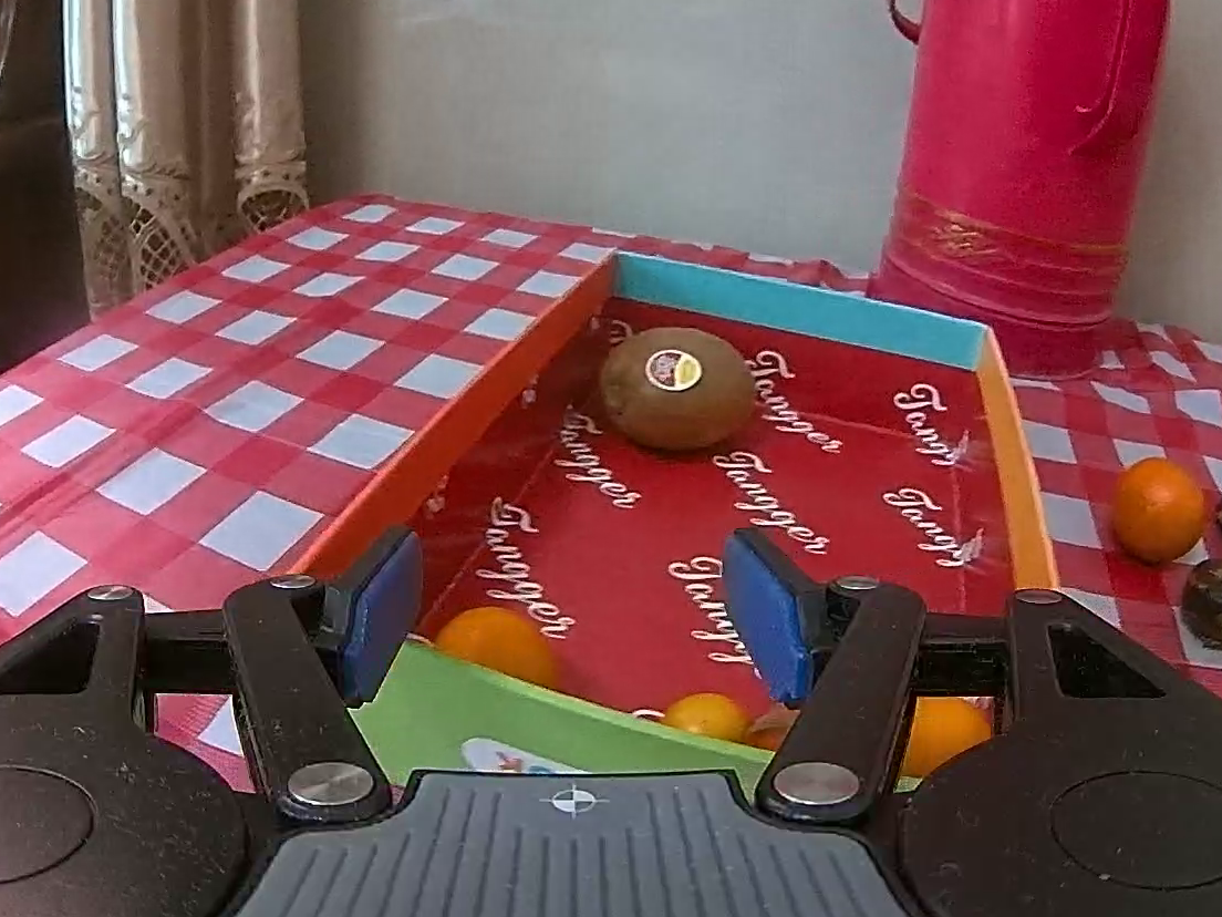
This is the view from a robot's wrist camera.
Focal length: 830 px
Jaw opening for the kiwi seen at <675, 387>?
Approximately 5.9 cm.
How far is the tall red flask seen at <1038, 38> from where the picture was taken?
It's roughly 34.4 cm from the lens.
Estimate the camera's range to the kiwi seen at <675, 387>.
It's about 30.2 cm away.
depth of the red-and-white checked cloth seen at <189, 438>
Depth: 31.3 cm.
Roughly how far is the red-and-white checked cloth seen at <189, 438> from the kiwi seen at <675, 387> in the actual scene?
19.6 cm
